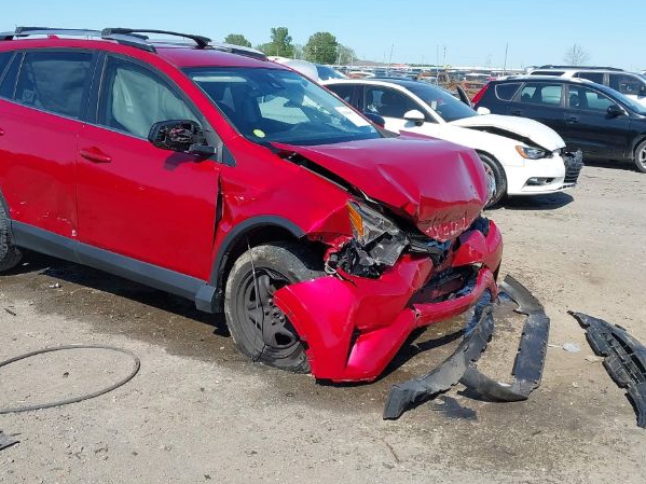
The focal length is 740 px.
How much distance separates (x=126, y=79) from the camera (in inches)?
197

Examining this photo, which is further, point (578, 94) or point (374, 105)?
point (578, 94)

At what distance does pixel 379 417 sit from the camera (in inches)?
156

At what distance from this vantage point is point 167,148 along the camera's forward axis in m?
4.44

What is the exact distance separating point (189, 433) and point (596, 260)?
5.02 metres

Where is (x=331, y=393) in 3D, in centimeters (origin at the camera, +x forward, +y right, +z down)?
(419, 5, 86)

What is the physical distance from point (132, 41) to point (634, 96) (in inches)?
616

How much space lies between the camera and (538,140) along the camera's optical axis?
32.7 ft

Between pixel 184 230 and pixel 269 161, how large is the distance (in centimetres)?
72

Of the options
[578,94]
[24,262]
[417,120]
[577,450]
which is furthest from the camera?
[578,94]

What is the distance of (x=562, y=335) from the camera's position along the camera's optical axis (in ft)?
17.2

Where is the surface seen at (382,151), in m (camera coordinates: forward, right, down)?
(4.52, 0.36, -0.56)

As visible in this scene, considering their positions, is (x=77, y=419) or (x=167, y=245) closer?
(x=77, y=419)

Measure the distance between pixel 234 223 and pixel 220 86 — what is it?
1065mm

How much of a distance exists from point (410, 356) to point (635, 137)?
34.4 ft

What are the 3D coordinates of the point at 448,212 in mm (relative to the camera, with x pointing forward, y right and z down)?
(4373, 739, -173)

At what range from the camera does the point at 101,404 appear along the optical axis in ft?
13.1

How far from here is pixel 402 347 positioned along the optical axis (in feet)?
15.8

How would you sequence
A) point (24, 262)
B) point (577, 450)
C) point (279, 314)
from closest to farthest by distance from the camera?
1. point (577, 450)
2. point (279, 314)
3. point (24, 262)

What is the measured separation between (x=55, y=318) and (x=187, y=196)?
1.54m

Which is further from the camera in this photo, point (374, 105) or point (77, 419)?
point (374, 105)

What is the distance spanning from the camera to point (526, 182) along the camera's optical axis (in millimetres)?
9758

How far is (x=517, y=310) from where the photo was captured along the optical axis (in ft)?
18.5
